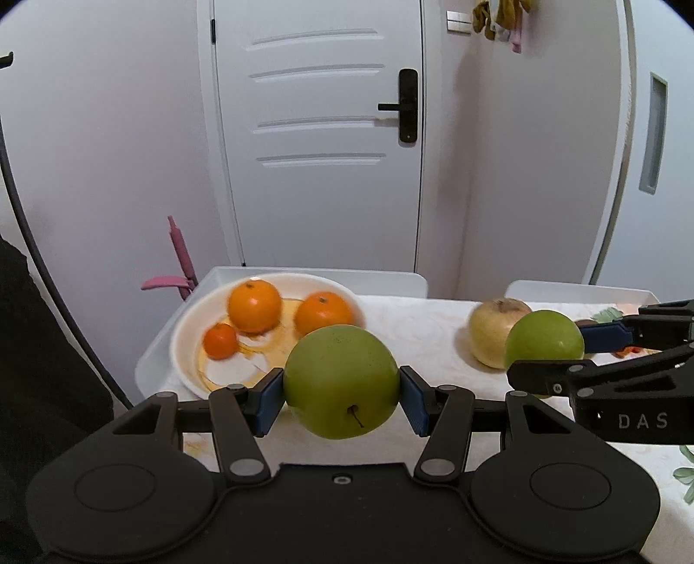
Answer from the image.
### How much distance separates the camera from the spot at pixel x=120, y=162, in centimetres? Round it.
67 cm

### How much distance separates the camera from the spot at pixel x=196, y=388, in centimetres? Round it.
25 cm

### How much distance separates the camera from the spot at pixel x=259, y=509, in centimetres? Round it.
5 cm

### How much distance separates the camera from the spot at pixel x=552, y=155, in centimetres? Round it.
49 cm

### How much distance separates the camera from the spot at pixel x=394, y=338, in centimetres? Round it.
35 cm

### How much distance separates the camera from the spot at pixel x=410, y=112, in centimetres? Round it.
98 cm

